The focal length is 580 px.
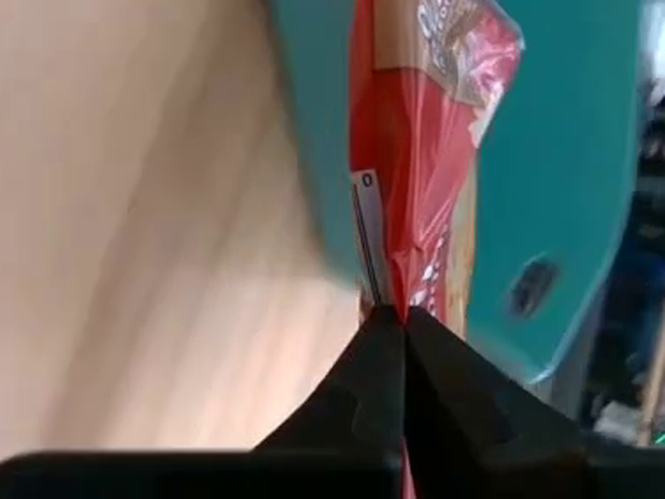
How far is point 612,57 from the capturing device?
30.2 centimetres

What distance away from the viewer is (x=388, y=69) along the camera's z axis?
0.11 metres

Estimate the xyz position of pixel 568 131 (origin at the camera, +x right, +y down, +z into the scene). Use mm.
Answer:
(141, -70, 334)

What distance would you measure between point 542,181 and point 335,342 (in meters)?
0.16

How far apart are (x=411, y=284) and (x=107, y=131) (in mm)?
146

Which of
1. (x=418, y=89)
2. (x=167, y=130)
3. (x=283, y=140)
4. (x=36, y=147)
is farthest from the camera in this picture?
(x=283, y=140)

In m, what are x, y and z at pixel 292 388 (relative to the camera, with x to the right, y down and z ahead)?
(-0.023, 0.080, 0.334)

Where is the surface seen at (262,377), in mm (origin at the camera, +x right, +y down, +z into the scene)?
(-37, 68, 310)

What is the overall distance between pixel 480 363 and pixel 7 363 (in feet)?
0.58

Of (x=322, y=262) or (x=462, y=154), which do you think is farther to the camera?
(x=322, y=262)

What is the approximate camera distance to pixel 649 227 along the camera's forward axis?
243.5cm

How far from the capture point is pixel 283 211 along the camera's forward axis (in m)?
0.29

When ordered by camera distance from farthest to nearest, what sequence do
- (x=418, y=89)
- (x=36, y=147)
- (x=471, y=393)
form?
(x=36, y=147) > (x=418, y=89) > (x=471, y=393)

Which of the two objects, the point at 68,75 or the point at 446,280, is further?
the point at 68,75

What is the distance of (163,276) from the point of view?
0.24m

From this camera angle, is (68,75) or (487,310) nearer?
(68,75)

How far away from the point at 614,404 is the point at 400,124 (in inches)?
120.69

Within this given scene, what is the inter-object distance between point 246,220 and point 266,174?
0.078ft

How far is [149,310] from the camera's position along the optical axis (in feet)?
0.78

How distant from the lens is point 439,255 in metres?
0.12

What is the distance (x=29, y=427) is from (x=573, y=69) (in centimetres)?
31.6

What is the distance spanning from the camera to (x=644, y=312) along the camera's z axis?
2.54 metres

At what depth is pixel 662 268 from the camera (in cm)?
245.1
